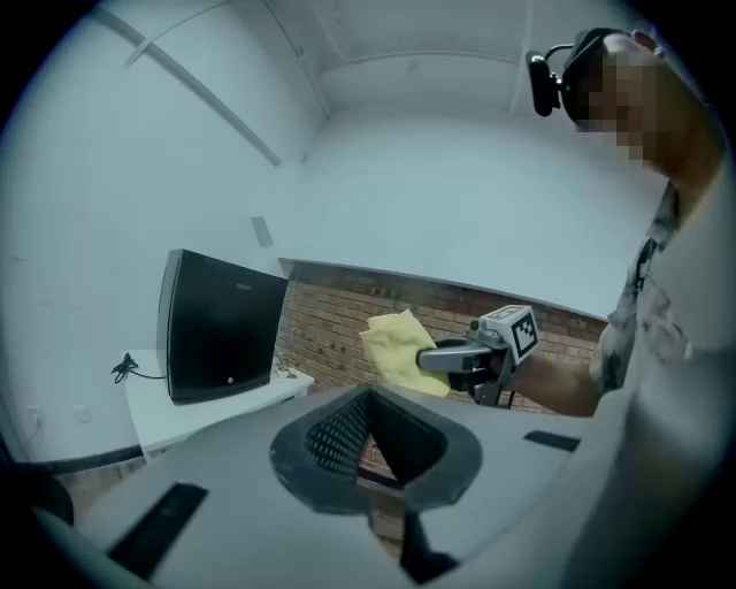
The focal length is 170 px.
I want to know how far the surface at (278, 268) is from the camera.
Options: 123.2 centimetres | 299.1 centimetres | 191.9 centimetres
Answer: 123.2 centimetres
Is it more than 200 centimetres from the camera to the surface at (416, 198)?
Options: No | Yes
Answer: No
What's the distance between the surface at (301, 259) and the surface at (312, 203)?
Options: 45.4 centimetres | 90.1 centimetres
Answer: 45.4 centimetres
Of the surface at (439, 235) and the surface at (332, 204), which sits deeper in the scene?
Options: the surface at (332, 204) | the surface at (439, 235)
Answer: the surface at (332, 204)
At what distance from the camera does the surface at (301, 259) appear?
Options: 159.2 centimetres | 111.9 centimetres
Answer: 111.9 centimetres
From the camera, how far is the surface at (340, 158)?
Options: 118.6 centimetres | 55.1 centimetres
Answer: 118.6 centimetres
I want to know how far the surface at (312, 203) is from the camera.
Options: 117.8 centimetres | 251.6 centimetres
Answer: 117.8 centimetres
